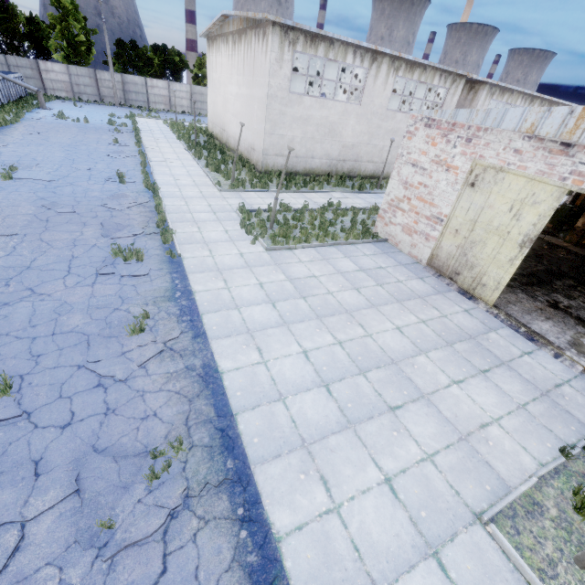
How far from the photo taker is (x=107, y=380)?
18.3ft

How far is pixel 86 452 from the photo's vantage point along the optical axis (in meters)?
4.52

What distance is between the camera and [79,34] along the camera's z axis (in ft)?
116

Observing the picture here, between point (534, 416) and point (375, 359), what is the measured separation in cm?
350

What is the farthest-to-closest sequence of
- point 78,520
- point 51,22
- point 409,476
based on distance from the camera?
point 51,22 > point 409,476 > point 78,520

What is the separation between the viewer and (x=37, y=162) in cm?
1554

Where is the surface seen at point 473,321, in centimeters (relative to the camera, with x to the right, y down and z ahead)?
(564, 89, 909)

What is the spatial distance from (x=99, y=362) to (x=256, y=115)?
19.0m

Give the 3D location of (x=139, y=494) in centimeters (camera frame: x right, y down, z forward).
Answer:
(-219, 288, 418)

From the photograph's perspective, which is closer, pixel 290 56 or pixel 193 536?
pixel 193 536

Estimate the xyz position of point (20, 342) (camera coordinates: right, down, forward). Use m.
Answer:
(-5.58, 1.02, 6.00)

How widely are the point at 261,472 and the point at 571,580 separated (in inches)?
180

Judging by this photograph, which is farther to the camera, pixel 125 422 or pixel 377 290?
pixel 377 290

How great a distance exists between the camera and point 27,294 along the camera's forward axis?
7180mm

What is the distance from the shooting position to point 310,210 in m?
15.1

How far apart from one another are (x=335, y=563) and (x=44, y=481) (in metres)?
4.16

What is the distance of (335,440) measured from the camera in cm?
527

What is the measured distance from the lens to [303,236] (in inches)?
488

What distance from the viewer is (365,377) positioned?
6562 mm

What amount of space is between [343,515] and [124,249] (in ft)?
28.0

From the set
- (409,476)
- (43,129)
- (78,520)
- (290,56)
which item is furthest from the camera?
(43,129)

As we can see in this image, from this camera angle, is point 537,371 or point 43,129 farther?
point 43,129

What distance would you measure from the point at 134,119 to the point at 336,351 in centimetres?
3392
